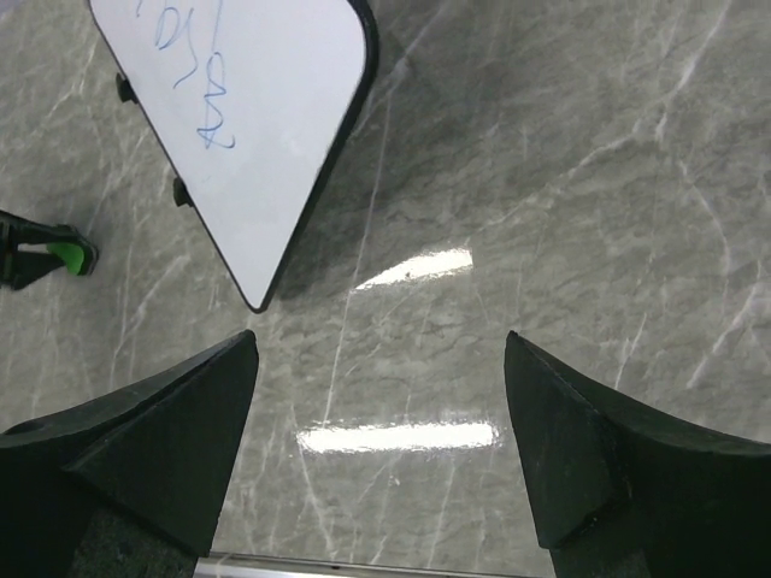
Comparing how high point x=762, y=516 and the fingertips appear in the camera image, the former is lower.
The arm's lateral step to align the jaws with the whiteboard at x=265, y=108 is 8.0 centimetres left.
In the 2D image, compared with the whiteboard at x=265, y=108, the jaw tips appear lower.
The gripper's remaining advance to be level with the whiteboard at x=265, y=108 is 20.1 centimetres.
